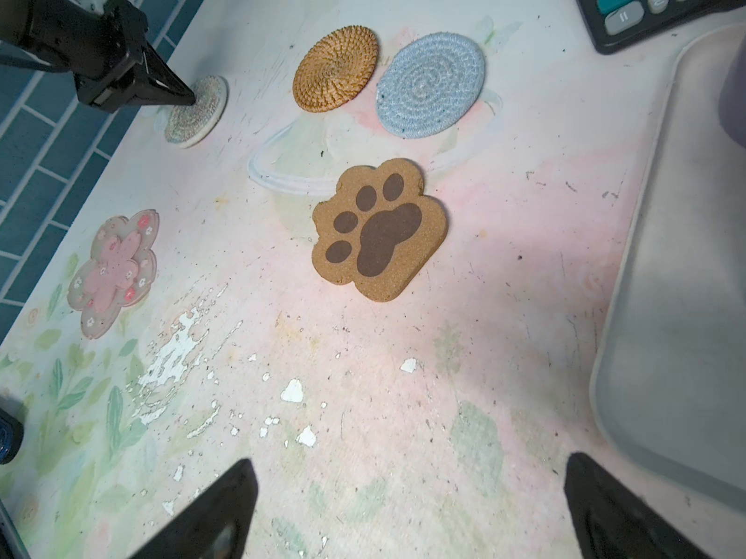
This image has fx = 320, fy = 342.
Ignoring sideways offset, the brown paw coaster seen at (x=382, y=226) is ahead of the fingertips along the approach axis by 20cm.
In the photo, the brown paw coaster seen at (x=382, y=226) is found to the left of the gripper.
